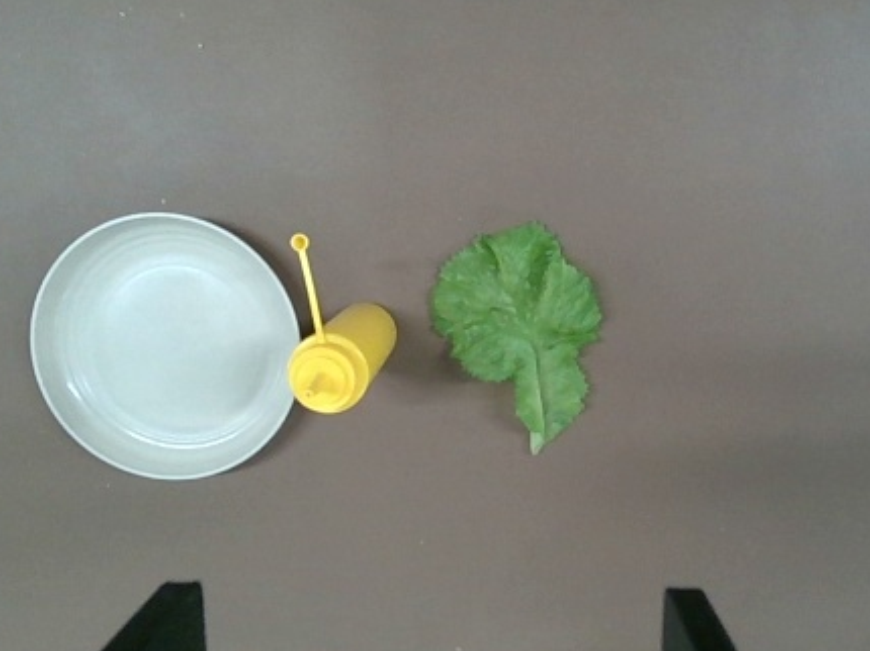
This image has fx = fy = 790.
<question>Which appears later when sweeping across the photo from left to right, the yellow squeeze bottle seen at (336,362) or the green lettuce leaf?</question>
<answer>the green lettuce leaf</answer>
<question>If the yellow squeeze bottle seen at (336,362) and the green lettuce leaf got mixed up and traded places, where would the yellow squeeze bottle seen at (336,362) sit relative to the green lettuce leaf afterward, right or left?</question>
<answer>right</answer>
